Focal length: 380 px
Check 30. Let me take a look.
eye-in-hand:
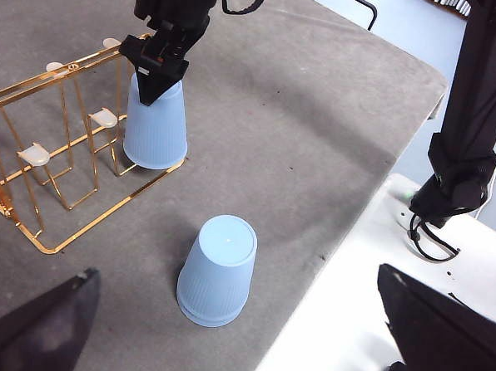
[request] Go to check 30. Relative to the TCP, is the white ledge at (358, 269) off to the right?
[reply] Yes.
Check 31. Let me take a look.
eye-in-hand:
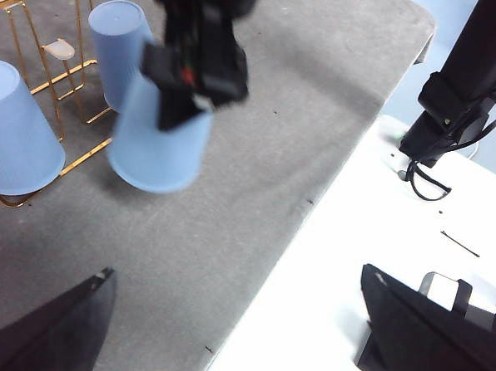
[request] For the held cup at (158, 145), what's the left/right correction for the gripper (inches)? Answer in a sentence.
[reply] To line the gripper up with the held cup at (158, 145), it needs to move 2.7in left.
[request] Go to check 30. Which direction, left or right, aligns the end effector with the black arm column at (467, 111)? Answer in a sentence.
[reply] To center on the black arm column at (467, 111), the arm must translate right.
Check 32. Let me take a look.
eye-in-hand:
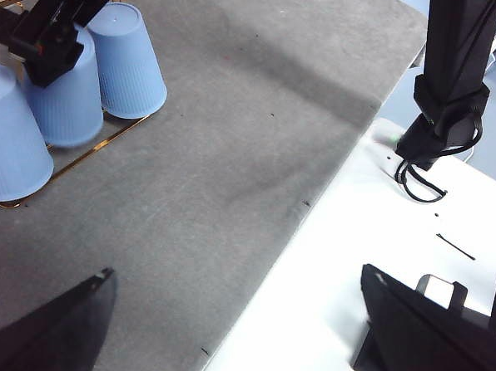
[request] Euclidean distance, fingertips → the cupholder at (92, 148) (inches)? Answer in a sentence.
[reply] The distance from the fingertips to the cupholder at (92, 148) is 15.9in.
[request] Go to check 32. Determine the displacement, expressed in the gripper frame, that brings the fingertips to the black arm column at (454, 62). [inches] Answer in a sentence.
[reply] The arm brings its fingertips to the black arm column at (454, 62) by translating the gripper 9.6in right, 2.0in up and 13.9in forward.
